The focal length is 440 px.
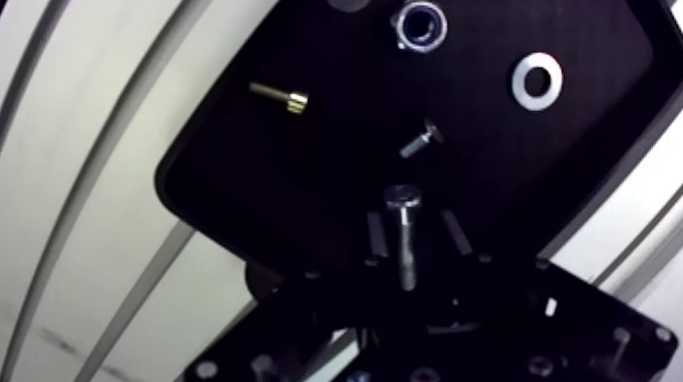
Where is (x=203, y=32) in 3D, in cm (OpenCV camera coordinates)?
(-5.1, -5.8, 14.8)

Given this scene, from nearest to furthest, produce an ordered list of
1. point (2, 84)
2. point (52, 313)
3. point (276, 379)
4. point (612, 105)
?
point (276, 379), point (2, 84), point (612, 105), point (52, 313)

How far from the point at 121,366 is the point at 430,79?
0.743 ft

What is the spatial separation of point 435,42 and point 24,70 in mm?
169

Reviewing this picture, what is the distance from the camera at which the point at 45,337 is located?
20.8 centimetres

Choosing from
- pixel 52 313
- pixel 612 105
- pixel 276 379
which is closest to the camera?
pixel 276 379

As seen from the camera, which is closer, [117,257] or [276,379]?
[276,379]

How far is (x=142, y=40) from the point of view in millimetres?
147

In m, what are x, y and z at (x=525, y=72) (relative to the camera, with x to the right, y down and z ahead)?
(0.073, -0.047, 0.158)

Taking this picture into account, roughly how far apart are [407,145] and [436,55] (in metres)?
0.036

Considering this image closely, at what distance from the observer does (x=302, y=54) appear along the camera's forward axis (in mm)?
152

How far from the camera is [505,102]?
16.6 centimetres

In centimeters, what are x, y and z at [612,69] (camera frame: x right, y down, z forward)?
(12.1, -5.4, 16.3)

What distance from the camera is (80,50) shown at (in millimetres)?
144

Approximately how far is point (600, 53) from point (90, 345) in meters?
0.300

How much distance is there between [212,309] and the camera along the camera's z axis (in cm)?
20.4

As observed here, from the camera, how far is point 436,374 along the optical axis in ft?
0.267

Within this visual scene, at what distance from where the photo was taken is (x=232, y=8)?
0.146m

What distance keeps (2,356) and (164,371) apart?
0.126 metres

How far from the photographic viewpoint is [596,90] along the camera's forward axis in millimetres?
167

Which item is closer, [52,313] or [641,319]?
[641,319]

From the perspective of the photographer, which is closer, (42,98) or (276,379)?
(276,379)

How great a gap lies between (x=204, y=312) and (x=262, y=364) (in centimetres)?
12.2
